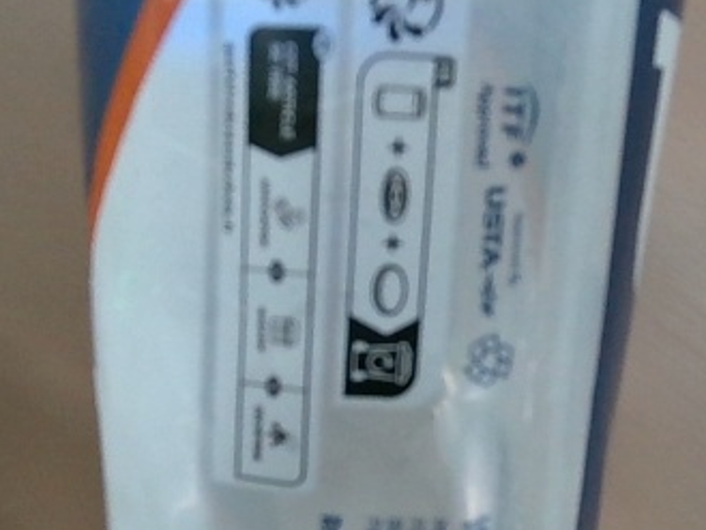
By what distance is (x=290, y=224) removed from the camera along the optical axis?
0.076m

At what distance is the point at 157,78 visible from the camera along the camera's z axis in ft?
0.255

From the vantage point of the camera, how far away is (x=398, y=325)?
0.076m

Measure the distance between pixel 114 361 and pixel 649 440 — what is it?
180 millimetres

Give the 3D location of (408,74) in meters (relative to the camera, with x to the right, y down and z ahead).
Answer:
(0.005, -0.017, 0.074)

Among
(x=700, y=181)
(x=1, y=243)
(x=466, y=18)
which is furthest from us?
(x=1, y=243)

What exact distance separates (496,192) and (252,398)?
30 millimetres

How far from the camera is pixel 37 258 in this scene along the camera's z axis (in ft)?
0.834

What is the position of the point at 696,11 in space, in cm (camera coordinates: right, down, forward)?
(8.7, -6.4, 20.9)

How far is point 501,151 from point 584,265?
15 millimetres

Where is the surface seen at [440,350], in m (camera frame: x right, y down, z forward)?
(0.008, 0.008, 0.077)

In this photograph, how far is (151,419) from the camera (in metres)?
0.082

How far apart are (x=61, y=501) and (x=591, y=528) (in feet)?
0.591

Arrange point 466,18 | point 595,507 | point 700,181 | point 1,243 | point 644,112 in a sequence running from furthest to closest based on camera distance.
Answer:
point 1,243 > point 700,181 > point 595,507 > point 644,112 > point 466,18

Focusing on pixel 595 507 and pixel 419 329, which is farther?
pixel 595 507

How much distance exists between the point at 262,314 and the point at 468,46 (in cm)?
3.0

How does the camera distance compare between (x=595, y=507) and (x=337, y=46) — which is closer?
(x=337, y=46)

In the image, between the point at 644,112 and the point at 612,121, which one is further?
the point at 644,112

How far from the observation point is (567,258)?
0.260 ft

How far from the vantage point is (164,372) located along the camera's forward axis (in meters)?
0.081

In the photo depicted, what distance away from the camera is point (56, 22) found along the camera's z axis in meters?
0.244

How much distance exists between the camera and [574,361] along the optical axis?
8.2 centimetres
